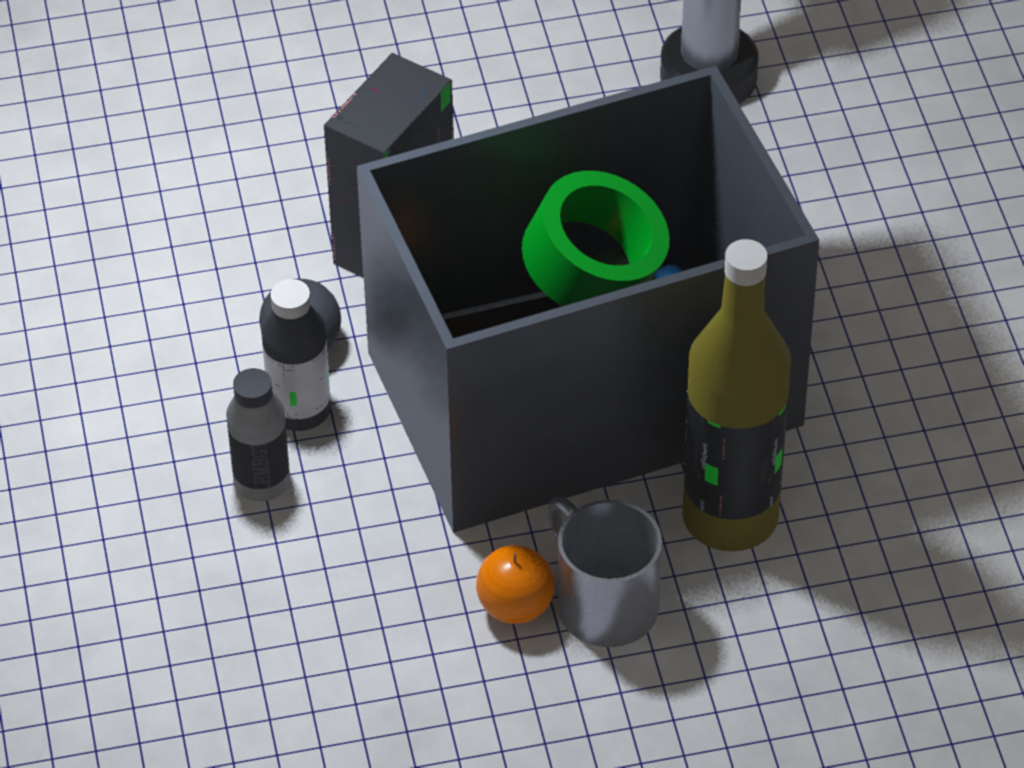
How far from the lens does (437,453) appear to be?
2.767m

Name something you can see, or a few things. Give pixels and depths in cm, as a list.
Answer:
- bottle [257, 437]: 275.9 cm

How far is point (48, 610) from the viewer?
2751mm

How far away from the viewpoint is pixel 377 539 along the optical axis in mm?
2793

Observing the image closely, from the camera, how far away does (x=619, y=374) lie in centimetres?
272.7

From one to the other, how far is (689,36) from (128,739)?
2.659 feet

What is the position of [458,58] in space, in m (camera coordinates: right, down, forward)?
(-0.047, -0.286, 3.138)

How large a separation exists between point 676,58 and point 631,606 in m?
0.600

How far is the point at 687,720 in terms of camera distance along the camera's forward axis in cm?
268.0

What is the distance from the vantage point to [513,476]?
2.772 metres

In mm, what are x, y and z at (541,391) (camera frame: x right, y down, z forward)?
(22, 6, 2707)

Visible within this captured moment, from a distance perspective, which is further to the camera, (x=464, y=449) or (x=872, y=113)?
(x=872, y=113)

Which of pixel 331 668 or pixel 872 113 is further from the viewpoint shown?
pixel 872 113

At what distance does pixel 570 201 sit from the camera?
2.780 metres

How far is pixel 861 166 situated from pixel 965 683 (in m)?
0.542

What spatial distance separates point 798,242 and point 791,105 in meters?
0.425

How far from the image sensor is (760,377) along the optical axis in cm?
263.6
